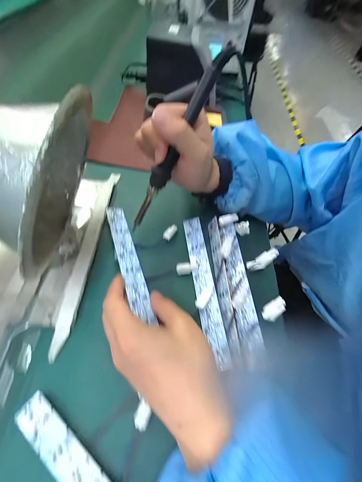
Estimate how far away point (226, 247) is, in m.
0.271
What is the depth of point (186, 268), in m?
0.278
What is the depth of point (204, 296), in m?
0.253
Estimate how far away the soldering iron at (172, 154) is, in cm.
22.5
